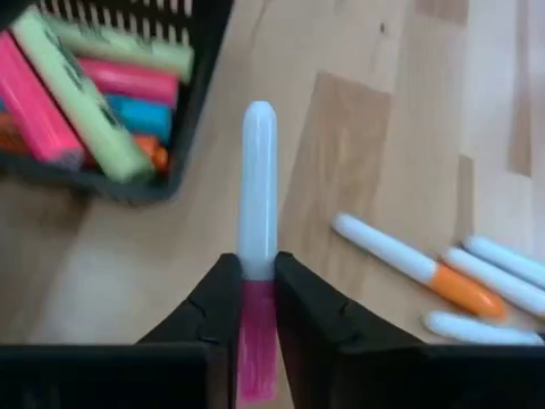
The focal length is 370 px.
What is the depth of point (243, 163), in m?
0.105
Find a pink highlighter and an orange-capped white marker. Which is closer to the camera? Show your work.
Pink highlighter: at (47, 131), depth ≈ 14.1 cm
Orange-capped white marker: at (451, 284), depth ≈ 17.0 cm
Compare the depths: 14.1 < 17.0
Answer: pink highlighter
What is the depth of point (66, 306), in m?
0.156
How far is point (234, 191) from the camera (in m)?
0.183
